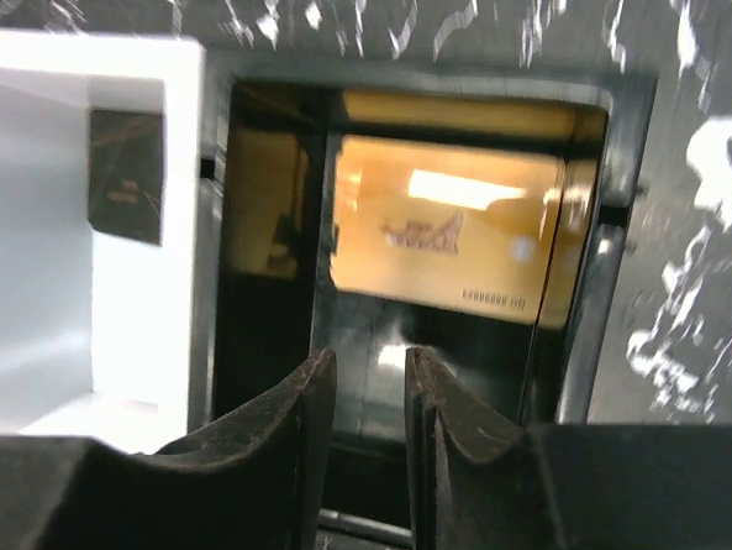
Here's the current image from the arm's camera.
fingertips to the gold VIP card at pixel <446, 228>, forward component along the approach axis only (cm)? Roughly 6 cm ahead of the tips.
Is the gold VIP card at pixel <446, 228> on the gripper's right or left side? The answer is right.
